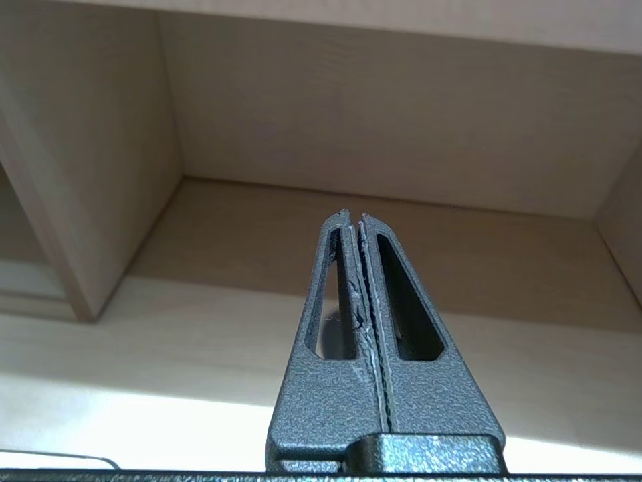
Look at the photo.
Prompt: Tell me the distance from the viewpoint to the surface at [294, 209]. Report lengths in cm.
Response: approximately 116.1cm

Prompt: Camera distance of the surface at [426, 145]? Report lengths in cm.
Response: approximately 109.9cm

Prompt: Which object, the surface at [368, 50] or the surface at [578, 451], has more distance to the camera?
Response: the surface at [368, 50]

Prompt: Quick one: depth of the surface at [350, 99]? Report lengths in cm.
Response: approximately 104.5cm

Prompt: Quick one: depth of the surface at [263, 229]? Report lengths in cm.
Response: approximately 110.1cm

